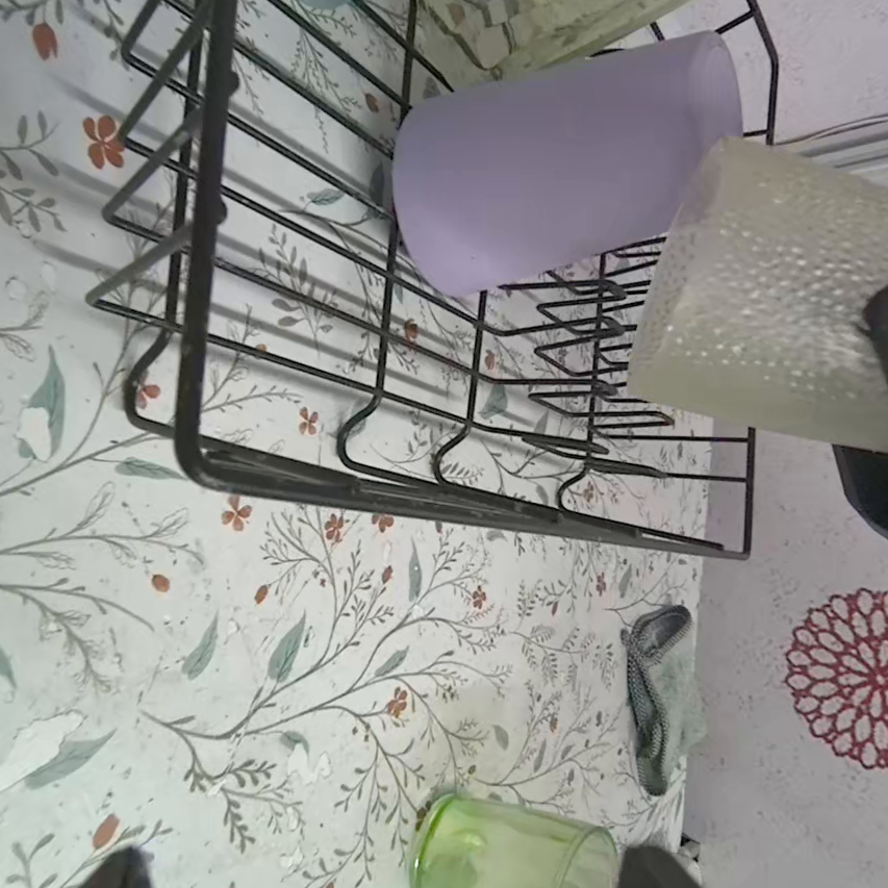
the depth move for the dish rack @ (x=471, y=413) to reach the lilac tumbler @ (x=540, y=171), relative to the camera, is closer
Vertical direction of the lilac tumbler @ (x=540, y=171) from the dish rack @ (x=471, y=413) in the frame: up
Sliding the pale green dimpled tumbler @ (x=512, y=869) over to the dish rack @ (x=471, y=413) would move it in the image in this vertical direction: up.
